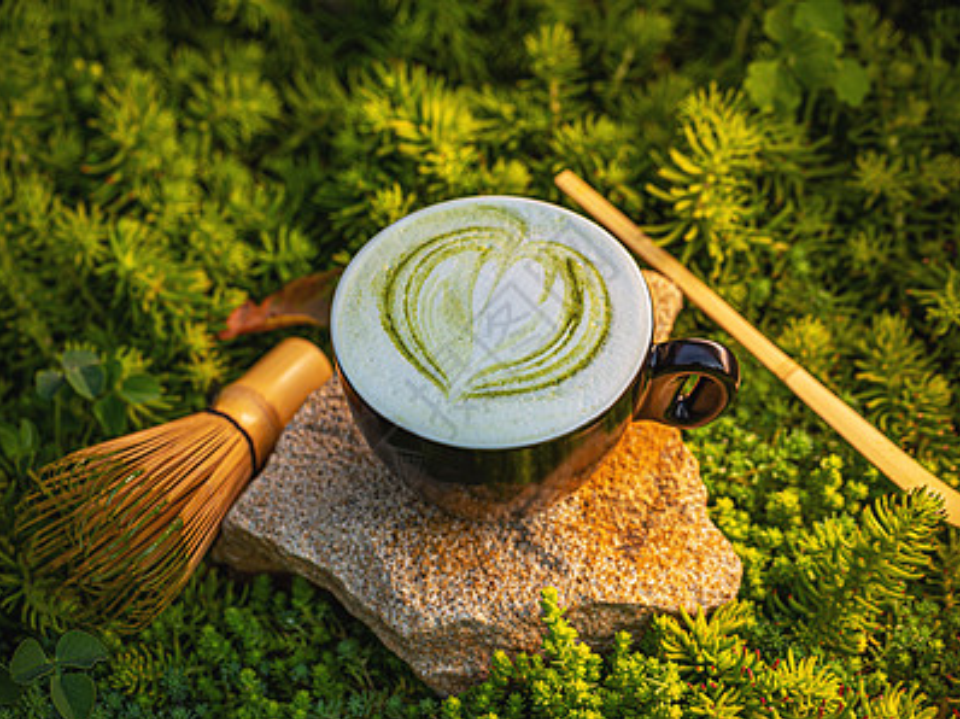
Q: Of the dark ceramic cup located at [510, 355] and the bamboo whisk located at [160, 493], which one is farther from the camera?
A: The bamboo whisk
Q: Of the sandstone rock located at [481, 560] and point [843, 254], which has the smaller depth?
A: The sandstone rock located at [481, 560]
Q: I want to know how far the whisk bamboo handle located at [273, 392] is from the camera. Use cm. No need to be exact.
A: About 43 centimeters
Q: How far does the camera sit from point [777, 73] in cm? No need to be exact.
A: About 47 centimeters
